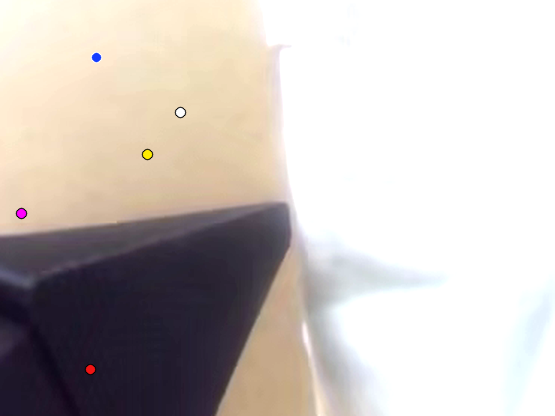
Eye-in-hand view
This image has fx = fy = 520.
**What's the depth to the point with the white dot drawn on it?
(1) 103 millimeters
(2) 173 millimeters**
2

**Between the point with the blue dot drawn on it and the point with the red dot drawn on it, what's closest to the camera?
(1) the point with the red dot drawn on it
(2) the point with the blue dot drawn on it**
1

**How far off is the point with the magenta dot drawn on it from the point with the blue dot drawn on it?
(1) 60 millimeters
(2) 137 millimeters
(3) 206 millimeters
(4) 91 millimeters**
1

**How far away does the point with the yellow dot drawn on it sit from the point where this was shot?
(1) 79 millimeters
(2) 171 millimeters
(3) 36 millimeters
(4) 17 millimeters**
2

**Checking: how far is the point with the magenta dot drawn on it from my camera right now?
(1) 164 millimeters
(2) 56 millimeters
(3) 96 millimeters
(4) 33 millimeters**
1

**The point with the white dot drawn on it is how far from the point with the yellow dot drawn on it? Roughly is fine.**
18 millimeters

